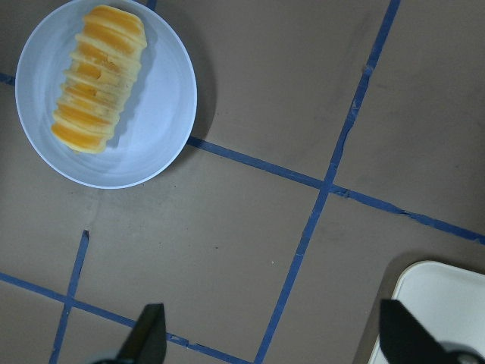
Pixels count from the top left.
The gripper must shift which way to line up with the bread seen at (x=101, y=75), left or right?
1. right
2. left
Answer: 2. left
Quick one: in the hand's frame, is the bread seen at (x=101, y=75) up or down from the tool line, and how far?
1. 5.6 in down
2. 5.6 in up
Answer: 2. 5.6 in up
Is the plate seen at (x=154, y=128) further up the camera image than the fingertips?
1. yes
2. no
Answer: 1. yes
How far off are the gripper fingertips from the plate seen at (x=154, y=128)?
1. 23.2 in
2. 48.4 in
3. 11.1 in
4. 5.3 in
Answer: 3. 11.1 in
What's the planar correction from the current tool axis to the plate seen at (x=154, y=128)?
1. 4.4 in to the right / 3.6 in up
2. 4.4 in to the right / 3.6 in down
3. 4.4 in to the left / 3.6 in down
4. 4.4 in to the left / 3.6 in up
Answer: 4. 4.4 in to the left / 3.6 in up
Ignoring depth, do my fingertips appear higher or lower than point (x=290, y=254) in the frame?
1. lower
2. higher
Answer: 1. lower
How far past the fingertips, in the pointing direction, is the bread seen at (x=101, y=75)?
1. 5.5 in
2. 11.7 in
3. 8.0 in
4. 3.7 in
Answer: 3. 8.0 in
